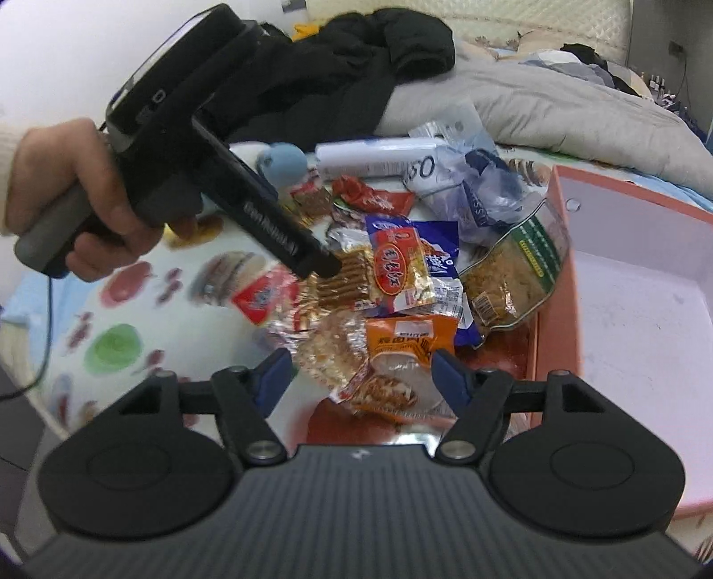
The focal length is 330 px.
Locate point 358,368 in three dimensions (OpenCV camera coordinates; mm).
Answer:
(-4, 84, 295)

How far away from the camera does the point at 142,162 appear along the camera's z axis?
0.427 feet

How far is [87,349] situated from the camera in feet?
1.067

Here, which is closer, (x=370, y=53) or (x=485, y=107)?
(x=485, y=107)

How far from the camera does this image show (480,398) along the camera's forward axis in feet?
0.248

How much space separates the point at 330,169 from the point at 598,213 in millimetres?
383

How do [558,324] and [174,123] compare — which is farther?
[558,324]

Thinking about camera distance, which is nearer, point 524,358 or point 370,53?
point 524,358

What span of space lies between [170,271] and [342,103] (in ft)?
1.418

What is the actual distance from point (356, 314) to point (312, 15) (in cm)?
190.6

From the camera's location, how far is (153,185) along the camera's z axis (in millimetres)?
139

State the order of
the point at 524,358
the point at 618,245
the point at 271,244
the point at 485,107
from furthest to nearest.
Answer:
the point at 485,107, the point at 618,245, the point at 524,358, the point at 271,244

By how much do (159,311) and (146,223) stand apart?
269mm

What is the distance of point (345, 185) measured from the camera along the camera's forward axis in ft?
1.542

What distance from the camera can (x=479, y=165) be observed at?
0.353 meters

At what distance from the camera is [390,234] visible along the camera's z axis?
1.137 feet

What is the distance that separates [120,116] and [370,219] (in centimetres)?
29.7

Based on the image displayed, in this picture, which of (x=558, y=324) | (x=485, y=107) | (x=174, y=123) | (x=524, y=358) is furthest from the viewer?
(x=485, y=107)

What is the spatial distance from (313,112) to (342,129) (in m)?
0.063

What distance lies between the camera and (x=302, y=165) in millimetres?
414

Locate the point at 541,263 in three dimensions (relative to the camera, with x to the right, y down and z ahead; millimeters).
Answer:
(164, -12, 270)

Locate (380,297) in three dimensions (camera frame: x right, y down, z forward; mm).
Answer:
(18, 21, 320)

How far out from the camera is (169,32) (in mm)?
1061
